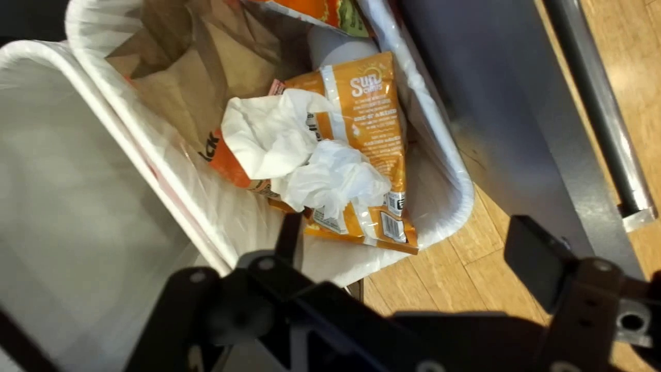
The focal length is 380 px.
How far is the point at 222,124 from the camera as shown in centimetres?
36.8

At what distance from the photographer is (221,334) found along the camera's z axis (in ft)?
0.363

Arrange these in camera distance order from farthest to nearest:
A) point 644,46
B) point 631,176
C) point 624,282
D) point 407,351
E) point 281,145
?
point 644,46
point 281,145
point 631,176
point 624,282
point 407,351

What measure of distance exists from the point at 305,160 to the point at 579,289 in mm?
288

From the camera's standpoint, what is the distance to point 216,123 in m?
0.368

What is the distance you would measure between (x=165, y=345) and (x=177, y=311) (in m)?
0.011

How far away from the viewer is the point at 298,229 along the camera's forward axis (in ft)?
0.461

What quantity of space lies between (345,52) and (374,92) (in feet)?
0.250

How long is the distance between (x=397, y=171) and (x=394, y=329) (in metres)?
0.287

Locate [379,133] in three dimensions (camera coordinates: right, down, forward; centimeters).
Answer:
(4.4, -5.1, 35.7)

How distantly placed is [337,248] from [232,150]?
0.151 meters

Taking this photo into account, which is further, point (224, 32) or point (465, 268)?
point (465, 268)

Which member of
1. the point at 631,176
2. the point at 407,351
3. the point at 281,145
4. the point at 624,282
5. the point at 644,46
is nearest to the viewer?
the point at 407,351

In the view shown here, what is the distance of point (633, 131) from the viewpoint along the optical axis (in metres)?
1.062

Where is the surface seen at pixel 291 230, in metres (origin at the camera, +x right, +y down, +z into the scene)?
(-0.015, 0.016, 0.140)

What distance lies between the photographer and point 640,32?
0.993m

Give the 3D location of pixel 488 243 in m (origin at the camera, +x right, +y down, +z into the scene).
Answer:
(0.484, 0.172, 1.177)

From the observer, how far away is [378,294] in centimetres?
125.4

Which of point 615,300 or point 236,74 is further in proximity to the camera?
point 236,74

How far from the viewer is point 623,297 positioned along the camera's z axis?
0.109 meters

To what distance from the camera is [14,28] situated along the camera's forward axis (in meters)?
0.420

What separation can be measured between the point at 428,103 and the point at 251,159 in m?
0.170

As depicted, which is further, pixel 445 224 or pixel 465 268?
pixel 465 268
